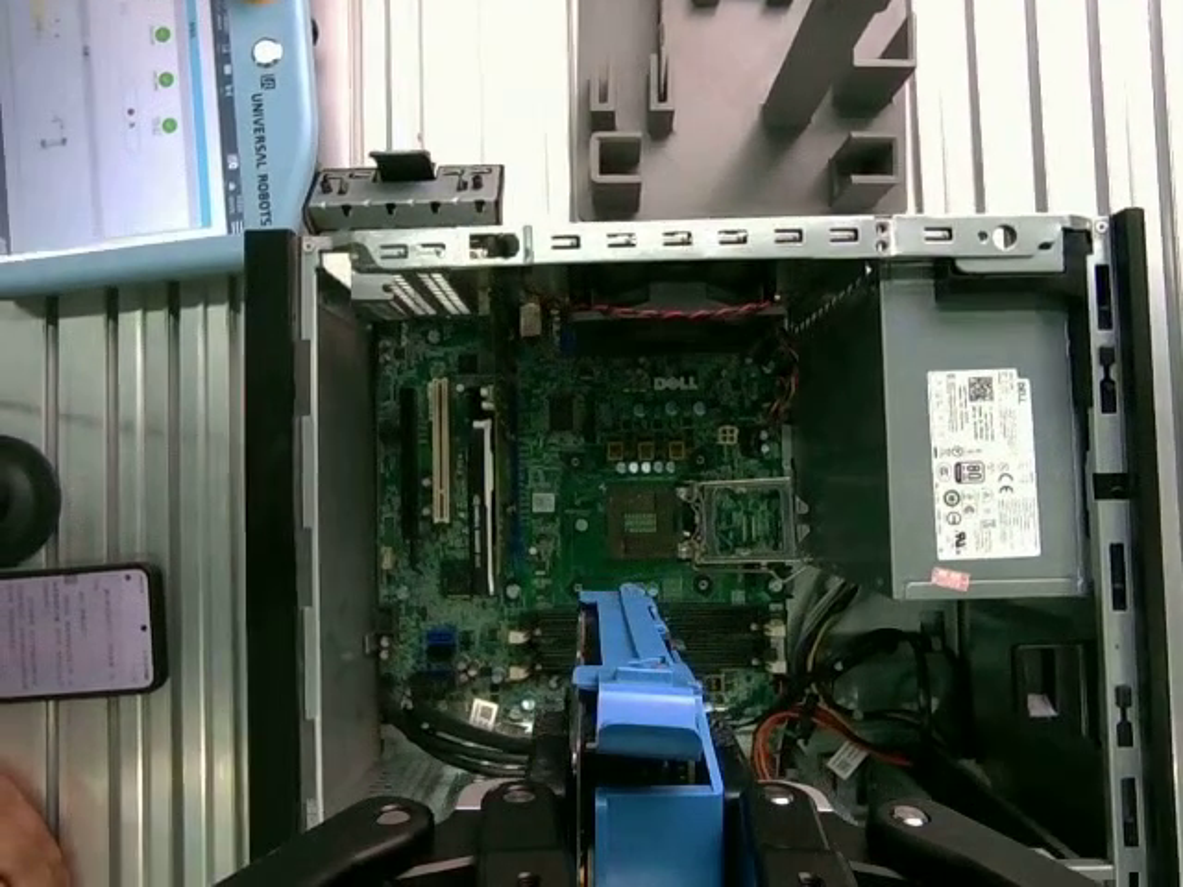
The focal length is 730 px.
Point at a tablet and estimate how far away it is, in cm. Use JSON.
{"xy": [130, 111], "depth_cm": 43.9}
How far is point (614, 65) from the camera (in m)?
0.455
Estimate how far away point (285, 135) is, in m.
0.424
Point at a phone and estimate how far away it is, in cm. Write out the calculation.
Position in the image: (76, 627)
Opposite edges: (78, 565), (85, 698)
Span in pixels = √((85 − 78)² + (698 − 565)²) = 133 px
Actual span ≈ 8.1 cm
Depth = focal length × actual span ÷ span in pixels = 730 × 8.1 ÷ 133 = 44.5 cm
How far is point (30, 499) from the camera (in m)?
0.453
